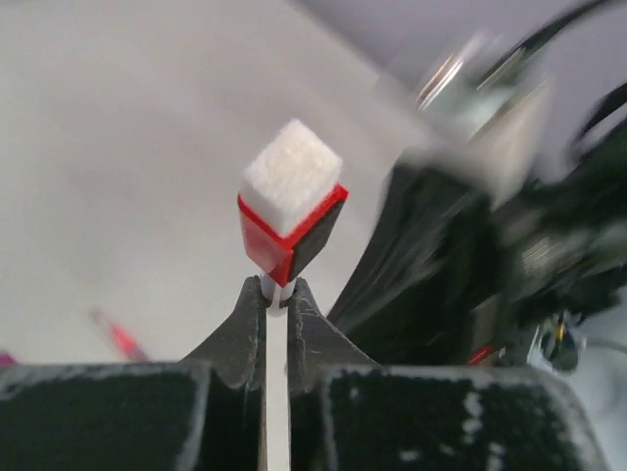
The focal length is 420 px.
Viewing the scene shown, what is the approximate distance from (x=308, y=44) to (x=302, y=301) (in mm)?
689

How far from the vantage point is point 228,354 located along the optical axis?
8.0 cm

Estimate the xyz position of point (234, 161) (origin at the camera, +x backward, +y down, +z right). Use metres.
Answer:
(-0.513, -0.091, -0.098)

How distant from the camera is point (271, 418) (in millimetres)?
84

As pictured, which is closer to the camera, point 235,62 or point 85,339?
point 85,339

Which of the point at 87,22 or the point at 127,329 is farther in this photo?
the point at 87,22

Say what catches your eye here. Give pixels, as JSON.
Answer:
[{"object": "thin white pen", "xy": [276, 392]}, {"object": "red cap", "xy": [290, 231]}]

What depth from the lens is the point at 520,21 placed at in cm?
66.0

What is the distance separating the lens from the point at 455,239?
18.8cm

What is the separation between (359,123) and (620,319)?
1.582 ft

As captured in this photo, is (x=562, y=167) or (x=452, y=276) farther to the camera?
(x=562, y=167)

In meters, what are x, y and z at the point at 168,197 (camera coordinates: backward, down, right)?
(-0.450, -0.041, -0.158)

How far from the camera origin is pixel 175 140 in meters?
0.494

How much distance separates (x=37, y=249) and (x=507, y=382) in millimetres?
425

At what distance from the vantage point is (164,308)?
1.261 ft

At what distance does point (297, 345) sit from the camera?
8.7 cm

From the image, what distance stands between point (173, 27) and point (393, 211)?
0.545 meters

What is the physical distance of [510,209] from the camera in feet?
0.622
